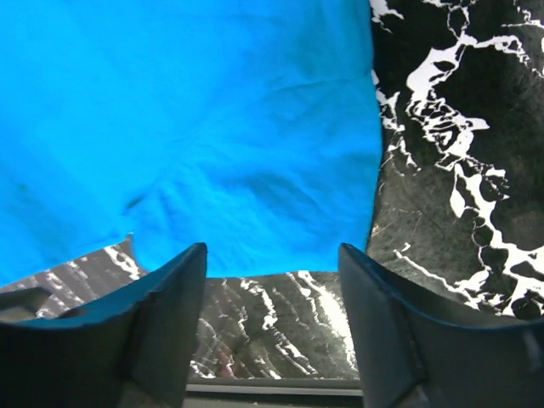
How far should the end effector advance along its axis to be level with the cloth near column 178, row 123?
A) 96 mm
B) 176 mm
A
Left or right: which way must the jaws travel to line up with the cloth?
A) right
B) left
B
